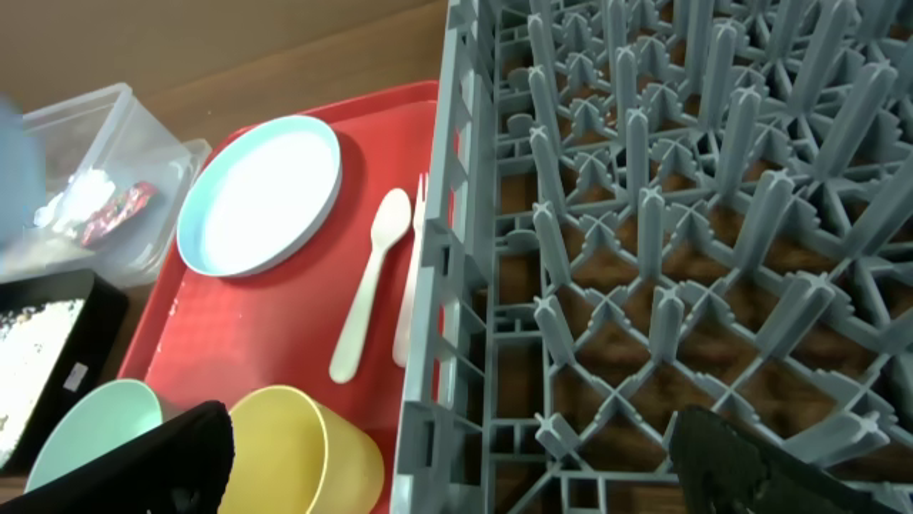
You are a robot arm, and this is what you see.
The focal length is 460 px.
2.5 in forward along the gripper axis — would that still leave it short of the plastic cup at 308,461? yes
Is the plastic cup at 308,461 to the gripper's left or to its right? left
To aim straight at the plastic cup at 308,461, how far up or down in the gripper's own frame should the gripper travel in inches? 6.4 down
